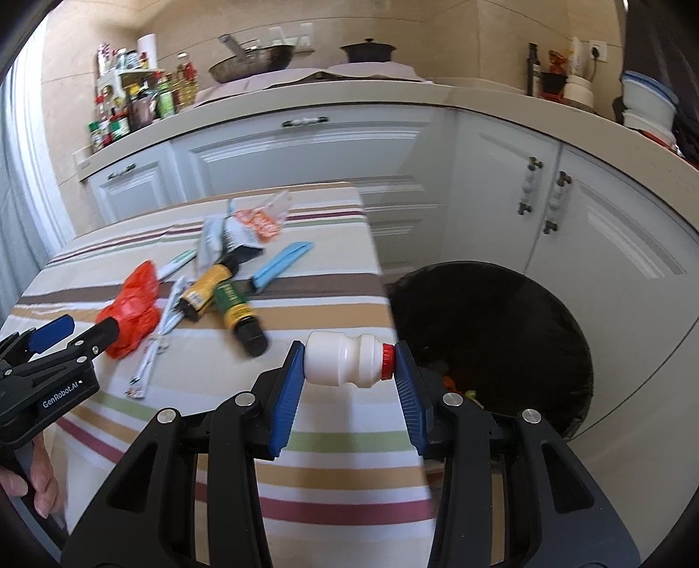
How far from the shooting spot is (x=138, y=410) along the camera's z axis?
13.1 cm

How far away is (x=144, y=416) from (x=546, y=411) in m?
0.42

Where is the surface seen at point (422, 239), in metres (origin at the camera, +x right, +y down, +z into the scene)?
(0.246, -0.145, 0.896)

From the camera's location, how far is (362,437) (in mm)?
129

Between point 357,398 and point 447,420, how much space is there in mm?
85

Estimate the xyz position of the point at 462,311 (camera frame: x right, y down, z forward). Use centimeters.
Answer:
(16.8, 4.4, 38.2)

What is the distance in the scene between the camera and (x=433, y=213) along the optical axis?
831 millimetres

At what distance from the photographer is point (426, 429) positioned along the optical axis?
0.07m

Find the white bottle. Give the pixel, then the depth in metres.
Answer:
[345,359], 0.110 metres

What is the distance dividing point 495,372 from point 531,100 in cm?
46.8

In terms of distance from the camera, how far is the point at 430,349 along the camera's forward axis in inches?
16.43

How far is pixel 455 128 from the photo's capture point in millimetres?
642

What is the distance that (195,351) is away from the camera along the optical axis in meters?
0.17

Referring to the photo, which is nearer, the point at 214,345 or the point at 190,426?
the point at 190,426

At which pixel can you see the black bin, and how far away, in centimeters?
(524, 315), 32.8 centimeters

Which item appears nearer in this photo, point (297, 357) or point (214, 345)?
point (297, 357)

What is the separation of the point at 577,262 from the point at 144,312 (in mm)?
572

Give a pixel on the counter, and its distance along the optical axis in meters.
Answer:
(306, 450), 0.123 meters

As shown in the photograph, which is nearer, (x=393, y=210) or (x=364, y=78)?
(x=364, y=78)

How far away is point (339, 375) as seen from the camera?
0.11 metres
